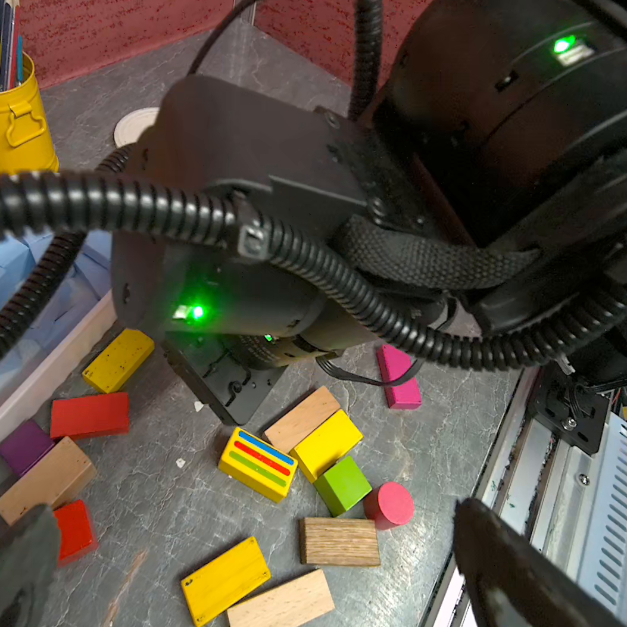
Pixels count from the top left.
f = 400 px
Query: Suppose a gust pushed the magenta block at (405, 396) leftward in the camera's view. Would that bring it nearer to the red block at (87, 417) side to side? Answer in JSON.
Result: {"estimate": "yes"}
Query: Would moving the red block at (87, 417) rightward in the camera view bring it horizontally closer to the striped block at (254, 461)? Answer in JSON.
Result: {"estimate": "yes"}
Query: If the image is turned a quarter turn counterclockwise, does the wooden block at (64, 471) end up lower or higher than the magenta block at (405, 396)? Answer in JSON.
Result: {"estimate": "lower"}
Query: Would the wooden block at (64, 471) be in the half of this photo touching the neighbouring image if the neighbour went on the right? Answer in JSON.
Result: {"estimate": "no"}
